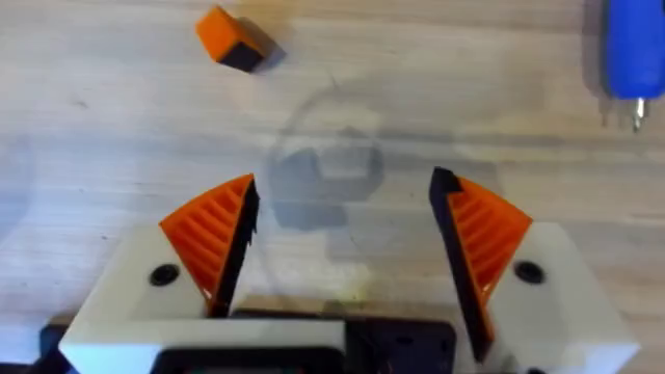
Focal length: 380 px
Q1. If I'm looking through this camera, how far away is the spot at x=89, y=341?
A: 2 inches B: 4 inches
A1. B

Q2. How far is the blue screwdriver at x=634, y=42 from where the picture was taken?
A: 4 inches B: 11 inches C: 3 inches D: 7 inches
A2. B

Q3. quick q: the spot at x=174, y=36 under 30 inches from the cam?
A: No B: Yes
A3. B

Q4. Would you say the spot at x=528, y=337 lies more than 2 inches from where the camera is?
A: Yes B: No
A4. A

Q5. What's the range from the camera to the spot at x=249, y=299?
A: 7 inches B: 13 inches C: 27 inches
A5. B

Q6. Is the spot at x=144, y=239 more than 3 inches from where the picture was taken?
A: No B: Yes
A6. B

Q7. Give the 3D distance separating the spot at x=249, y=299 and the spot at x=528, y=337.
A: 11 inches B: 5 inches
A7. A

